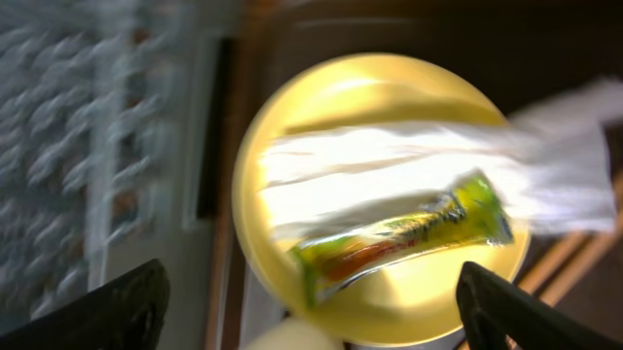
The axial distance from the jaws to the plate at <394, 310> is 8.4 cm.
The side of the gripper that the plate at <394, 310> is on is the right.
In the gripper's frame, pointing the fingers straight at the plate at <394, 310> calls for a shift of 5.8 cm right and 10.2 cm down.
